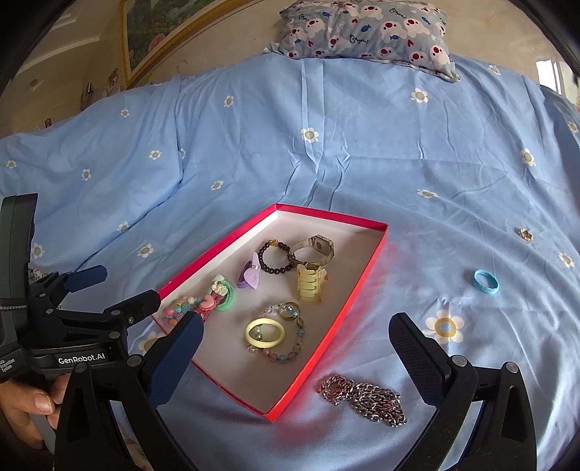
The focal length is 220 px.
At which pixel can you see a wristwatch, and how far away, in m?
[311, 248], 0.323 m

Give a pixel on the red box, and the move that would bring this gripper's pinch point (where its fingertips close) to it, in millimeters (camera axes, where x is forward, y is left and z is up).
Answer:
(328, 341), offset (56, -29, -46)

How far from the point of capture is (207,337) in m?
0.22

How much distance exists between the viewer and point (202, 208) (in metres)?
0.55

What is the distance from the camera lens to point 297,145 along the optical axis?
1.776 feet

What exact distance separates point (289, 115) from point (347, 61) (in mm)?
251

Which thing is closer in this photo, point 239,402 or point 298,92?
point 239,402

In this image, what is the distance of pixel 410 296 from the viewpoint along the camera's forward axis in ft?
0.72

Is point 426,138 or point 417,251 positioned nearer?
point 417,251

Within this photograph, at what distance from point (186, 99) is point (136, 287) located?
786 millimetres

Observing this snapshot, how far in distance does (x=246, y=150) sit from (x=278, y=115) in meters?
0.15

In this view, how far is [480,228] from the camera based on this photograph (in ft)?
0.87

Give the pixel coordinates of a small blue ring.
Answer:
[486, 282]

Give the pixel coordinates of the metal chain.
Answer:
(364,398)

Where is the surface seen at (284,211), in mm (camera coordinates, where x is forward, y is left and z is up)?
(403, 18, 68)

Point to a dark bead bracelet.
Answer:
(276, 258)

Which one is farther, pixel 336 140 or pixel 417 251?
pixel 336 140

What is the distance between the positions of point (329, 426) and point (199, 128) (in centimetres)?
88.5

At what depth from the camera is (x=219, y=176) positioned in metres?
0.67

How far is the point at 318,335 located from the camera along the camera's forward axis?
0.20 metres

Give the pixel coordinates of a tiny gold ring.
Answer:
(525, 234)

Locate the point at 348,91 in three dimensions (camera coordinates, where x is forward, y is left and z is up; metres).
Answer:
(0.477, -0.145, 0.422)

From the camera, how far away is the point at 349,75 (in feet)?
1.51
